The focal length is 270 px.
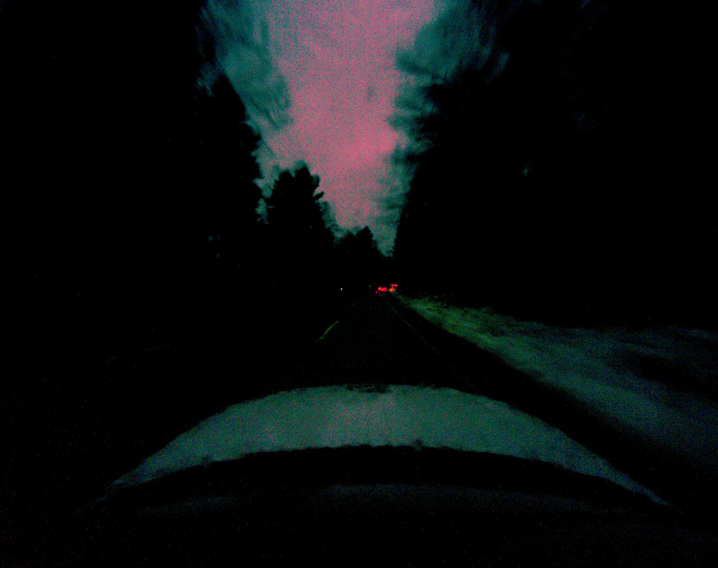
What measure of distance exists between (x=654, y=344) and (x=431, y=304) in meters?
14.9

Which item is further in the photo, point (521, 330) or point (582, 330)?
point (521, 330)

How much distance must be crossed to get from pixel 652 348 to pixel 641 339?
0.40m

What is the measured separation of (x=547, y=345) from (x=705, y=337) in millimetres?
2743

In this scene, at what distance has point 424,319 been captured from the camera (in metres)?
11.4

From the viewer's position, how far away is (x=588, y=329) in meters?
6.61

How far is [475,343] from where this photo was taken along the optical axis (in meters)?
6.89

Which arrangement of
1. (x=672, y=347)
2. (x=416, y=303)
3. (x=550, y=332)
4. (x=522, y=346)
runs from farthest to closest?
1. (x=416, y=303)
2. (x=550, y=332)
3. (x=522, y=346)
4. (x=672, y=347)

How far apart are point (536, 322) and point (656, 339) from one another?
4269 mm

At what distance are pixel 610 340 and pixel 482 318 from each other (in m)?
5.95

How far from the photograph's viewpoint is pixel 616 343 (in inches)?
198

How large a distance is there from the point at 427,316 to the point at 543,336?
5063mm

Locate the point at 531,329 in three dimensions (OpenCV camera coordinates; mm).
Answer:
(5026, 1391, 8053)

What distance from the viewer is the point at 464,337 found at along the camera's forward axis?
23.9 ft

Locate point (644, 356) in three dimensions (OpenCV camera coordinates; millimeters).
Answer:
(4448, 1158, 4263)

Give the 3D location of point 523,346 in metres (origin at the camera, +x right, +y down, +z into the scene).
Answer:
(3.97, 1.57, 6.69)

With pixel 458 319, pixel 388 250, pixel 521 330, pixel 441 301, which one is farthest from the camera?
pixel 388 250

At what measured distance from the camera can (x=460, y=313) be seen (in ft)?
43.2

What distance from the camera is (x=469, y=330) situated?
8075 mm

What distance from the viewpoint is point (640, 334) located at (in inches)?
193

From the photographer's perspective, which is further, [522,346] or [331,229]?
[331,229]

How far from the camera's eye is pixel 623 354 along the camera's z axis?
182 inches

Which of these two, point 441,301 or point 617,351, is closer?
point 617,351
